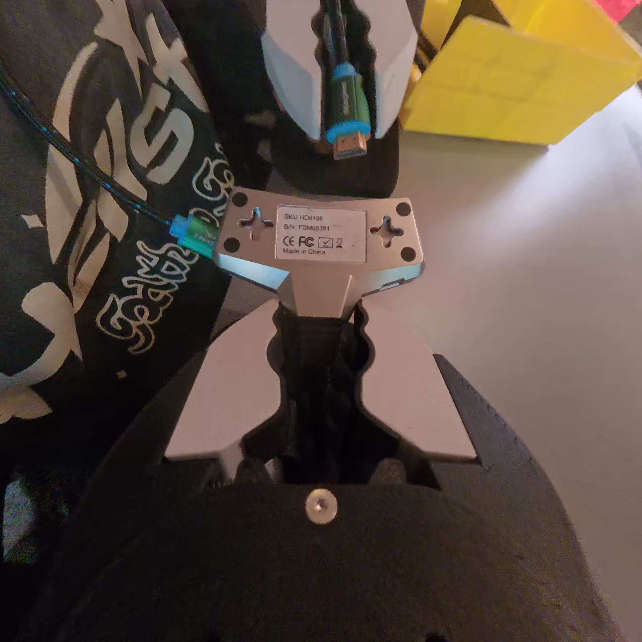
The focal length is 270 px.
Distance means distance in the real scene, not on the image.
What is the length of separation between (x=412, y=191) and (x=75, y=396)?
331mm

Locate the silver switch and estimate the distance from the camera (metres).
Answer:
[321,285], 0.120 metres

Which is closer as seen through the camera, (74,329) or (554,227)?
(74,329)

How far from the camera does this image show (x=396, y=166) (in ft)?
0.861

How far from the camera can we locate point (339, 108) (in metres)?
0.113

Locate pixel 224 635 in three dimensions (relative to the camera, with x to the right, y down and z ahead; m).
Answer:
(-0.013, 0.043, 0.037)

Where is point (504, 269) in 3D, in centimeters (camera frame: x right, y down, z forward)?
(18.5, -5.2, 27.2)

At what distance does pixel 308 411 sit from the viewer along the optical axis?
0.503 feet

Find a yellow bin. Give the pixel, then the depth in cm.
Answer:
[504,87], 28.6 cm

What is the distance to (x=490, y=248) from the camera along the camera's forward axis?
0.914ft

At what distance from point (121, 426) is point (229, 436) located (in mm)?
178

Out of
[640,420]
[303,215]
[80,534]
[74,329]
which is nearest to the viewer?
[80,534]

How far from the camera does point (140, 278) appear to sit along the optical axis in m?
0.180

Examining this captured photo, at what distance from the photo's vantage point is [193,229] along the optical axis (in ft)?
0.475

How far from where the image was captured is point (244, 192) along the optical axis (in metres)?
0.124

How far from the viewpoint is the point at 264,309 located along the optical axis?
0.117 metres

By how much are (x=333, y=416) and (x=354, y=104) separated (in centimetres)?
15.2

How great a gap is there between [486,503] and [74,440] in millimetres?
230
